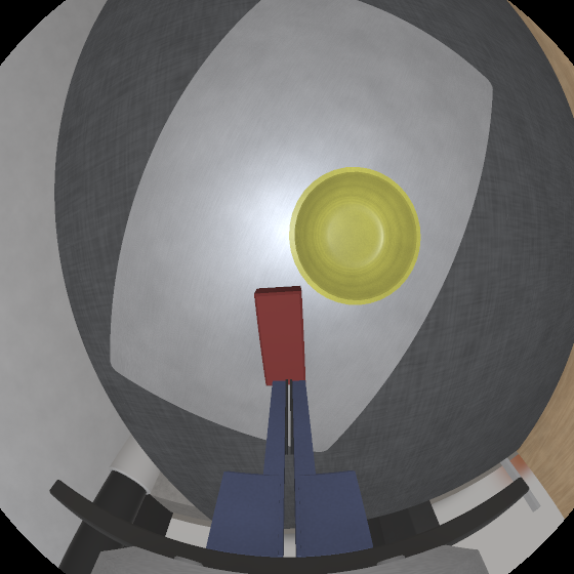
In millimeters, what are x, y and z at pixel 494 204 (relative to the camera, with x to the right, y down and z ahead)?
(185, -74, 131)

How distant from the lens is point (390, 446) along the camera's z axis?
198mm

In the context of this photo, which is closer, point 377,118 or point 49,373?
point 377,118

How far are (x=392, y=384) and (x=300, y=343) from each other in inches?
4.05

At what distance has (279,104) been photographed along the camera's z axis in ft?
0.39

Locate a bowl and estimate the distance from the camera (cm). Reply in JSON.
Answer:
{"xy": [355, 236], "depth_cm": 13.8}

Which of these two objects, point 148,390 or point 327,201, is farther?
point 148,390

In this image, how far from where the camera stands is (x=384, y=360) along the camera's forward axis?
6.49 inches

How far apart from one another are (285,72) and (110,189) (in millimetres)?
164

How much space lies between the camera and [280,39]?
0.10m

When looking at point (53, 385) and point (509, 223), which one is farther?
point (53, 385)

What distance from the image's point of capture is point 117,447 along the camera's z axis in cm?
34.0

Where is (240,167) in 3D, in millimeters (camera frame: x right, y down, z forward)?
(-30, -78, 131)

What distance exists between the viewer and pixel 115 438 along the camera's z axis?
347 millimetres

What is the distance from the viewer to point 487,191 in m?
0.13

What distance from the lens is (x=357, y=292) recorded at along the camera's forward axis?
134mm

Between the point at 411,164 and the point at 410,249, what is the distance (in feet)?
0.21

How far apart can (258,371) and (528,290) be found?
11.91 inches

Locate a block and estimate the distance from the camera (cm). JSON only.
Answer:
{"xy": [281, 332], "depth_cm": 14.2}
